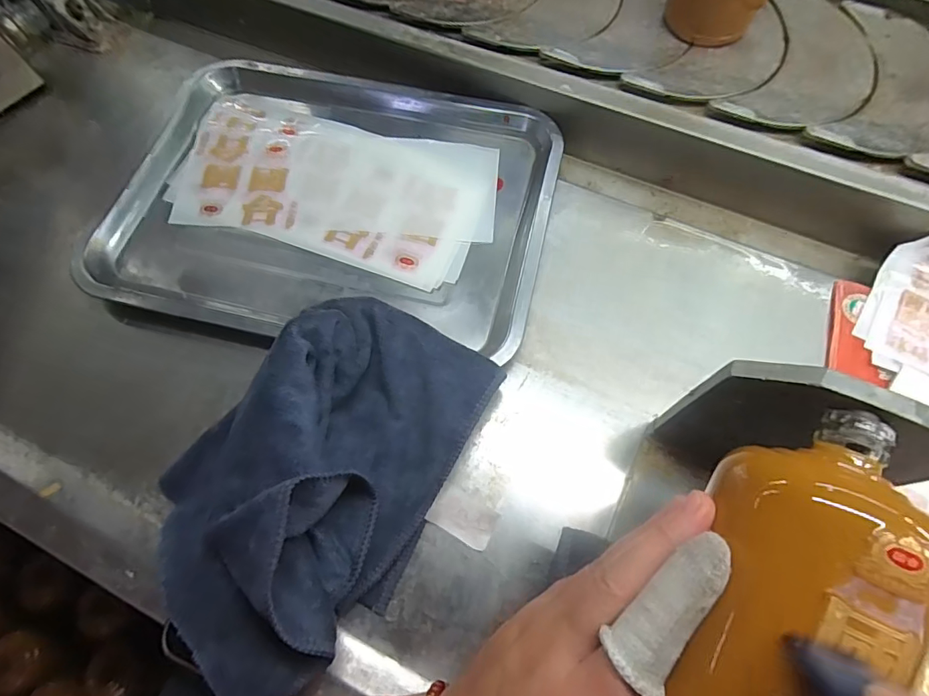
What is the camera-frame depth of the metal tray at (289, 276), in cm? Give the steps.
Edge pixels: (96, 227), (532, 303)
Real size parallel to the image plane ≈ 36.7 cm
Apparent size = √((532 - 96)² + (303 - 227)²) = 443 px
Focal length ≈ 480 px
Distance from the camera = focal length × real size / apparent size = 480 × 36.7 / 443 = 39.8 cm
